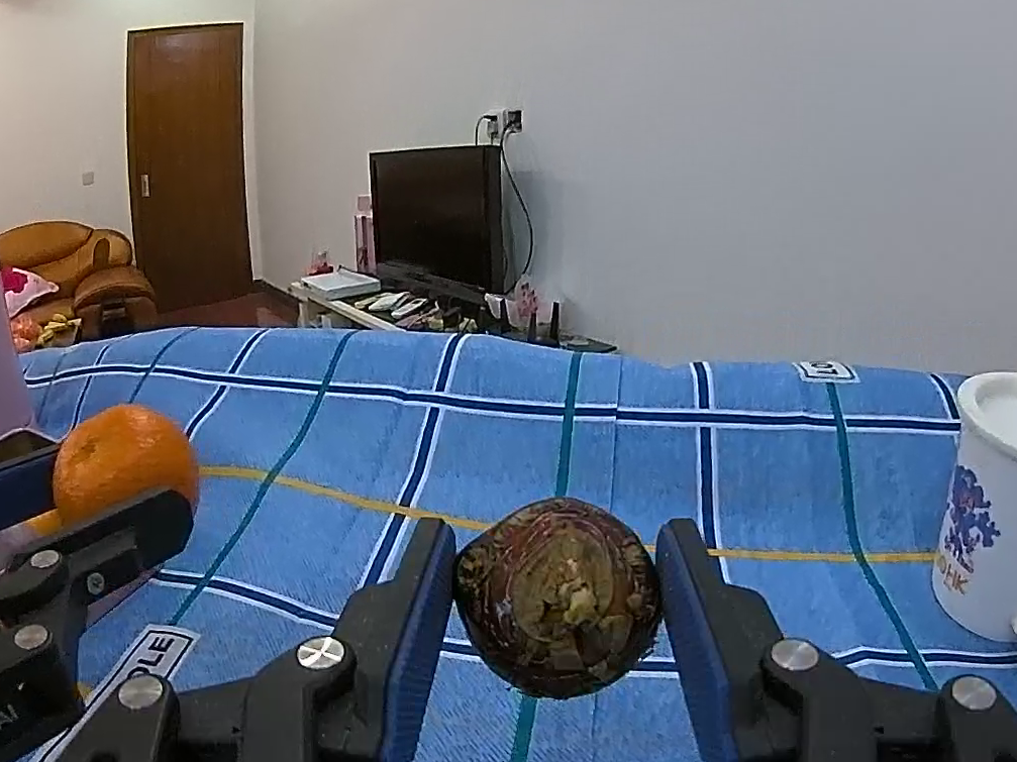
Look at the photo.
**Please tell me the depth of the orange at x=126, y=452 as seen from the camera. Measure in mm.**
135 millimeters

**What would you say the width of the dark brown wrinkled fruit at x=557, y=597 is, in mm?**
37 millimeters

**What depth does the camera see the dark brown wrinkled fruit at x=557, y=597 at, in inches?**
4.1 inches

